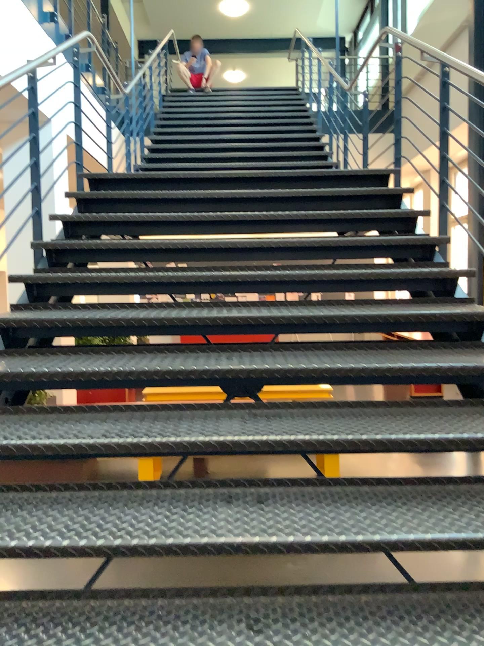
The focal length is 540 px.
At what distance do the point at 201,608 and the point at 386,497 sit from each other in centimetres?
58

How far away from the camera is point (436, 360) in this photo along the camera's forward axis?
1902 millimetres

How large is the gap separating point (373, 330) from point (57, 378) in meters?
1.26

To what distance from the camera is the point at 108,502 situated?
1.54m

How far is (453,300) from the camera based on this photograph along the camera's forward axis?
8.09 feet

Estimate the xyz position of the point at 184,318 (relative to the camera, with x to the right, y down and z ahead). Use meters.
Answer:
(-0.24, 0.01, 2.25)

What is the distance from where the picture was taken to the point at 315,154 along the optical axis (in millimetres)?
4035

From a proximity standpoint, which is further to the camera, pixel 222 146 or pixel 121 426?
pixel 222 146

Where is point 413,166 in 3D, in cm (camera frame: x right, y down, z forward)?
(107, -93, 335)

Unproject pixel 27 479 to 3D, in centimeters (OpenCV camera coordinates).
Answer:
(-87, 67, 220)

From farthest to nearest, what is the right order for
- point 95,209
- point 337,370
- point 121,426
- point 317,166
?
point 317,166 > point 95,209 > point 337,370 > point 121,426

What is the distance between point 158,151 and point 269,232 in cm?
140

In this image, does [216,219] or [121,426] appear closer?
[121,426]

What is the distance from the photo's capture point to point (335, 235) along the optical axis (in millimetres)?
3076

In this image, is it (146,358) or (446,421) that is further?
(146,358)

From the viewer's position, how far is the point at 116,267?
2.56m

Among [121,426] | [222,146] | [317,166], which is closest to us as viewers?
[121,426]

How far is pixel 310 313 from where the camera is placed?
2.28 metres

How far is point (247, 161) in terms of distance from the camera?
3961mm

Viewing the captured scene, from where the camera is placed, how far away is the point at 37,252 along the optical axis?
2646 millimetres

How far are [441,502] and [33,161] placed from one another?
8.47ft

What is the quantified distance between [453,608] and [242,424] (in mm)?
777

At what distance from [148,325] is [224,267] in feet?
1.94
